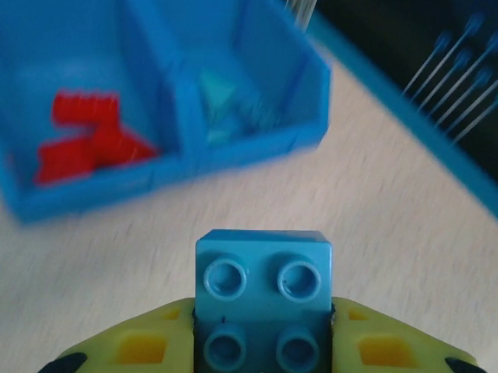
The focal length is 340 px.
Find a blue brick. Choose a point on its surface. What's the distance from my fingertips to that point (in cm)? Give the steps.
Where the fingertips would meet: at (263, 318), depth ≈ 9.3 cm
Blue brick: at (263, 282), depth ≈ 7.9 cm
Ahead = object depth − fingertip depth = 7.9 − 9.3 = -1.4 cm
Right of the fingertips ≈ 0.0 cm
Down from the fingertips ≈ -1.4 cm
Distance = √(ahead² + right² + down²) = √((-1.4)² + 0.0² + (-1.4)²) = 2.0 cm
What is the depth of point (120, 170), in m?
0.288
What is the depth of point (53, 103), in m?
0.345
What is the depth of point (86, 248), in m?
0.303
